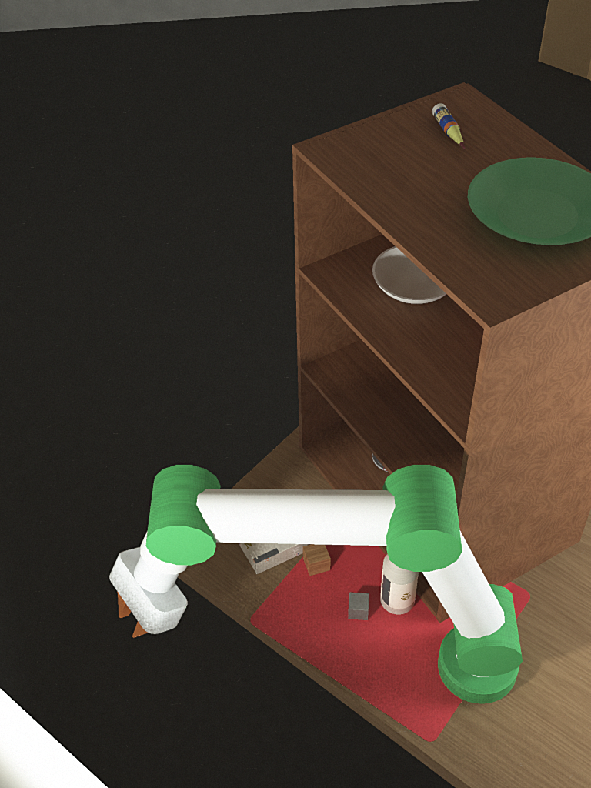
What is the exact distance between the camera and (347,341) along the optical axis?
5.021ft

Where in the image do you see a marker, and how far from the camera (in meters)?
(448,123), 1.230 meters

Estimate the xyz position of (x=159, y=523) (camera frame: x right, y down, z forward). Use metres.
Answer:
(-0.155, 0.148, 1.159)

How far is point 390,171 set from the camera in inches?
46.96

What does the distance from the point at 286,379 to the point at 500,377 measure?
64.04 inches

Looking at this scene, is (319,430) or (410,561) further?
(319,430)

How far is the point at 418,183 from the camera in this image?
1.18 metres

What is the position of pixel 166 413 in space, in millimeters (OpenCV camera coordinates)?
(-333, 51, 2620)

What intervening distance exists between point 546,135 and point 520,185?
2445 millimetres

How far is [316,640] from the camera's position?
1.42 meters

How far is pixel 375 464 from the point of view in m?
1.62

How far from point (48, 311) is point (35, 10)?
5.462 feet

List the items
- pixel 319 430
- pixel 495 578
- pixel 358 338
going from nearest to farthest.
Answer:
pixel 495 578 → pixel 358 338 → pixel 319 430

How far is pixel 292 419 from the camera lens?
2600 mm

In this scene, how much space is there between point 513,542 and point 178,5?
320.8cm

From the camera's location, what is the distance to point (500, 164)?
1.16m

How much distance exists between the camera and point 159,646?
2.17 meters

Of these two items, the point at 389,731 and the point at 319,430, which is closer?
the point at 389,731
